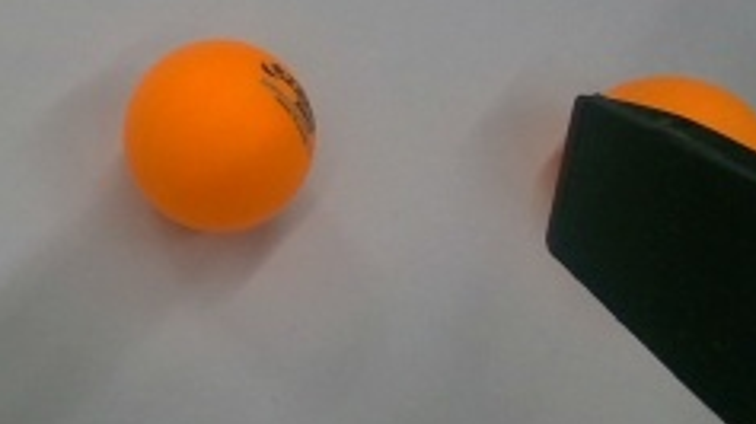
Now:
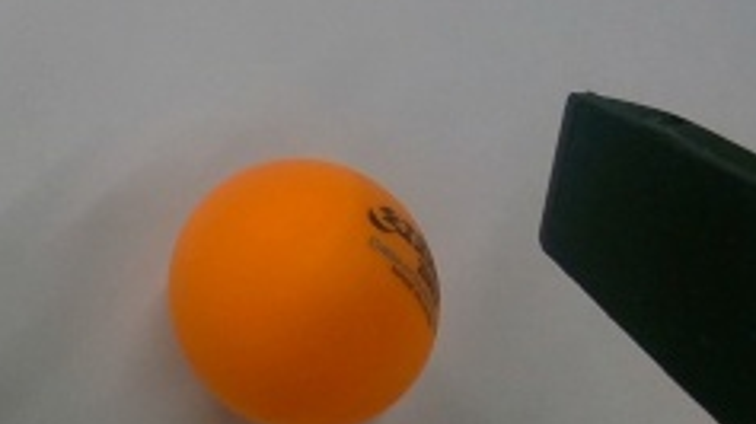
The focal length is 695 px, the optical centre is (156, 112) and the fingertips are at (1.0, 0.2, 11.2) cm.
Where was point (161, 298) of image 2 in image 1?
[119, 155]
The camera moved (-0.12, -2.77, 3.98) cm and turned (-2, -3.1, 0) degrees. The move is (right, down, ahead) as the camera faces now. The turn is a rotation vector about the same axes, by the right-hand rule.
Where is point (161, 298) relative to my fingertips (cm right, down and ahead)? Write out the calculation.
Match in image 1: (119, 155)
Lens distortion: small
Corrected for the turn = (119, 155) rotated by (2, 3.1, 0) degrees = (157, 131)
Parallax in y = 131 - 298 = -167 px
Pixels from centre = 131 - 112 = 19 px
Depth = (focal length * move down - pixels from centre * move ahead) / parallax = (695 * (-2.77) - 19 * 3.98) / (-167) = (-1925.15 - 75.62) / (-167) = -2000.77 / (-167) = 12.0 cm
Right of the camera = (x - centre x) * depth / focal length = (161 - 156) * 12.0 / 695 = 0.1 cm
Down from the camera = (y - centre y) * depth / focal length = (298 - 112) * 12.0 / 695 = 3.2 cm
Offset = (right, down, depth) - fingertips = (0.1, 3.2, 12.0) - (1.0, 0.2, 11.2) = (-0.9, 3.0, 0.8) cm
Would the fingertips close on that exact spot? no
